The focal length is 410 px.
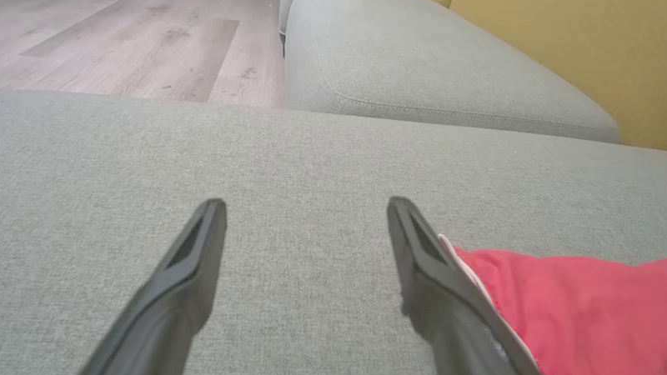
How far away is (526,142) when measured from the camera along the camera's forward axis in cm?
47.5

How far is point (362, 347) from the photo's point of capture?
8.35 inches

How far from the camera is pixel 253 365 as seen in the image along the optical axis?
0.195 metres

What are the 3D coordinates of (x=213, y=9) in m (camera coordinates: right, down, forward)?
(-0.726, -1.077, 2.377)

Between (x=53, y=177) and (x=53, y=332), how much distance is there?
0.453 ft

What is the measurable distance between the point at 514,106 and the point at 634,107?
27.4 centimetres

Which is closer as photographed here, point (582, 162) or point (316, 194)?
point (316, 194)

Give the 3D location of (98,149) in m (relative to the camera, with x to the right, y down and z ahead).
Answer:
(-0.193, -0.031, 0.320)

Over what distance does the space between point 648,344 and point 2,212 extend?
1.221 feet

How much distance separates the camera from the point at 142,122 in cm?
37.3

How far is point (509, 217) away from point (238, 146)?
229 millimetres

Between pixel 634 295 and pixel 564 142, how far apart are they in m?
0.318

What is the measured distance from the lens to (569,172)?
41.0 centimetres

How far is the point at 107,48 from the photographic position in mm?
1569

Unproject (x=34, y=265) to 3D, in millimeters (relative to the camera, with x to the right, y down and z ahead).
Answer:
(-169, 44, 216)

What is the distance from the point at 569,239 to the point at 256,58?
5.297 feet

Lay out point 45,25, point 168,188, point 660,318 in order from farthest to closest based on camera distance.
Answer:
1. point 45,25
2. point 168,188
3. point 660,318

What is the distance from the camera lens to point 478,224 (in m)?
0.307

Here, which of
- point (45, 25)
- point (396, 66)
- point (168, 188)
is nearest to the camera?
point (168, 188)

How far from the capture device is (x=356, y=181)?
0.330 m

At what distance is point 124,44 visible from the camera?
64.28 inches

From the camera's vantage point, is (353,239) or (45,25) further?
(45,25)

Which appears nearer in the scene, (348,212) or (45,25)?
(348,212)
